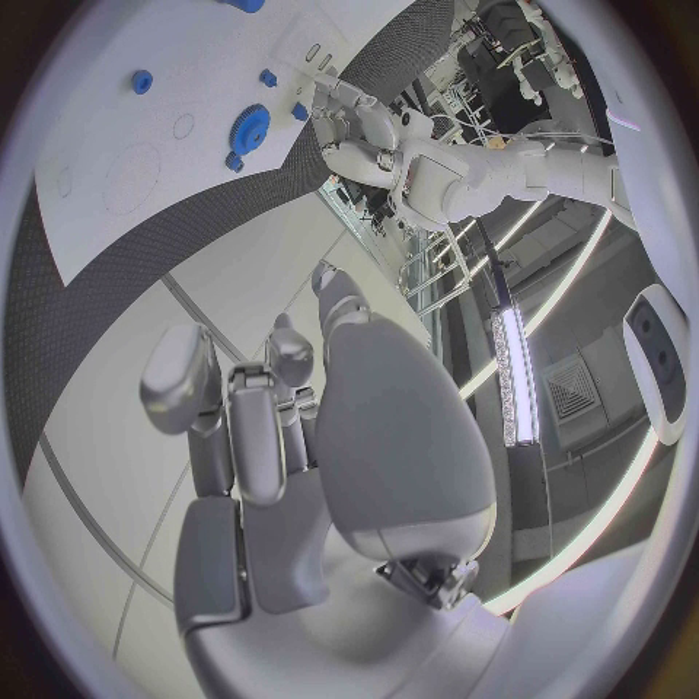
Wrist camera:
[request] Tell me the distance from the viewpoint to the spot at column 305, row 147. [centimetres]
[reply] 34 cm
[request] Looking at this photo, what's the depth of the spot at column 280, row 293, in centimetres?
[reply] 104 cm
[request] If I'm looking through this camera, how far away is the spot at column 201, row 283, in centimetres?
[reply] 81 cm
